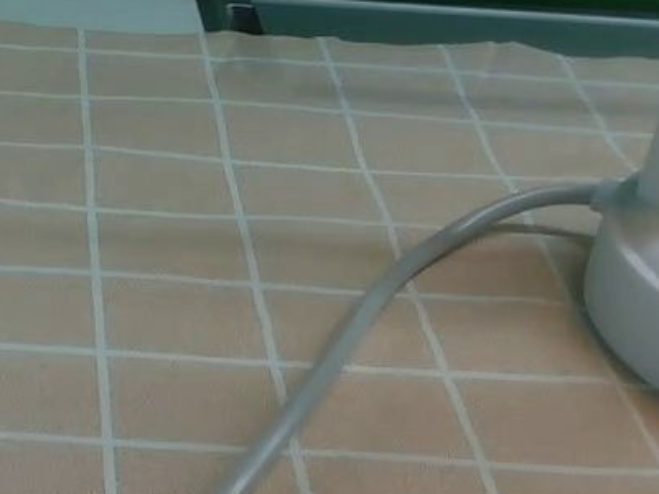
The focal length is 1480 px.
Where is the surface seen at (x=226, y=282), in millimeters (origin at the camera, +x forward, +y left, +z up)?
(442, 30, -10)

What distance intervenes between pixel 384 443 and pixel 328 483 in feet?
0.080

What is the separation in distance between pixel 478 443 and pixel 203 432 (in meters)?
0.072

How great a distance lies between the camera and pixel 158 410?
383 mm

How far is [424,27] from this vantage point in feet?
2.081

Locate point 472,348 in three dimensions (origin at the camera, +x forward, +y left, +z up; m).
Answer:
(0.432, -0.040, -0.029)

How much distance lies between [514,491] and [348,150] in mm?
181

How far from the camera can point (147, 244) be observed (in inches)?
17.85

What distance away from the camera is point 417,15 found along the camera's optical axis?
0.644 metres

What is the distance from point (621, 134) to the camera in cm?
57.2

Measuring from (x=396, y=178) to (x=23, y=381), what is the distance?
0.578ft

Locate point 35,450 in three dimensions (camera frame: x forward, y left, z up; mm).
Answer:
(360, 72, -50)

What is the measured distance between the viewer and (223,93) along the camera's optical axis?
55.4 cm

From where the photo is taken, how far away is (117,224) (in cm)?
46.0

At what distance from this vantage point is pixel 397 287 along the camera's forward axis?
45.2 centimetres

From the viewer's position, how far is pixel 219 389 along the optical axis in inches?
15.54
